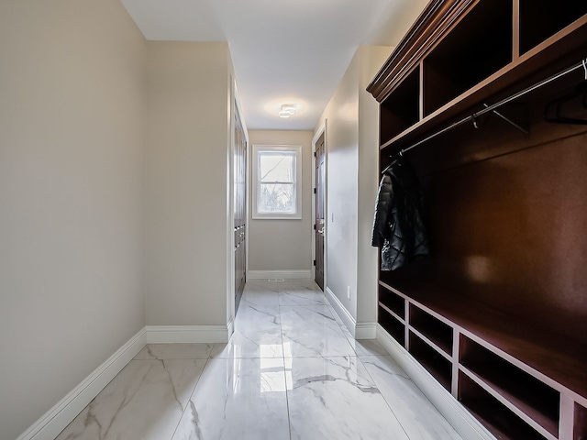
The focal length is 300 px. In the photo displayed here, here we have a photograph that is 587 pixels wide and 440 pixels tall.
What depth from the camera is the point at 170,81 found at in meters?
2.44

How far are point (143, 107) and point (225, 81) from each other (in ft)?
2.20

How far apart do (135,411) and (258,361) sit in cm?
81

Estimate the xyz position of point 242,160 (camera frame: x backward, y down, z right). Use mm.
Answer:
(-3881, -757, -651)

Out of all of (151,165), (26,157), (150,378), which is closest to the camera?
(26,157)

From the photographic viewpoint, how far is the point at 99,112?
5.83ft

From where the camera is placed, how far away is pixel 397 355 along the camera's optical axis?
2.14 m

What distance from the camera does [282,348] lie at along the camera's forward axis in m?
2.37

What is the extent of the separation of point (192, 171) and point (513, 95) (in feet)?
6.90

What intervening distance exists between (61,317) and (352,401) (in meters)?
1.56

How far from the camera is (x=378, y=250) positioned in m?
2.42

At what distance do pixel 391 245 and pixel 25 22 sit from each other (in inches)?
86.3

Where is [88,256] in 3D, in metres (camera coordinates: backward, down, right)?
(-1.69, 0.20, -1.14)

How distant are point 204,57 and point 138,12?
515mm

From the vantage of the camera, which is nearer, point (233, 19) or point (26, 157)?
point (26, 157)

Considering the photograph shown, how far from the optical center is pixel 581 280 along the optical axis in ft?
3.95

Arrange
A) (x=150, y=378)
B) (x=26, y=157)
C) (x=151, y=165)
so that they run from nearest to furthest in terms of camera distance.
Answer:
(x=26, y=157), (x=150, y=378), (x=151, y=165)

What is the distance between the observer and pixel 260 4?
2.01m

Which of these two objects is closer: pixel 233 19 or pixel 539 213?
pixel 539 213

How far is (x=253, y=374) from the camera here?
6.51ft

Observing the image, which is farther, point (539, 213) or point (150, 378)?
point (150, 378)

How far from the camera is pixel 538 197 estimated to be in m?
1.39

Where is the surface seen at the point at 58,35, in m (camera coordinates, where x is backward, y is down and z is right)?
(-1.44, -0.87, -1.11)
